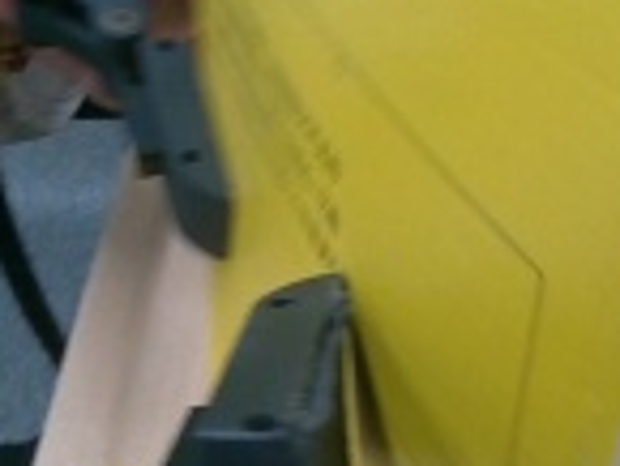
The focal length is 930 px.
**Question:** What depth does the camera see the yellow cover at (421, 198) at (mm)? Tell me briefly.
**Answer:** That's 82 millimeters.

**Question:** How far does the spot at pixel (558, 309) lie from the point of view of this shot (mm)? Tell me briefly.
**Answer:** It's 63 millimeters away.

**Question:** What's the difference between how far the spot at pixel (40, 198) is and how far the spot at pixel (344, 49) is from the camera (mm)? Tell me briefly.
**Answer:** My estimate is 1433 millimeters.

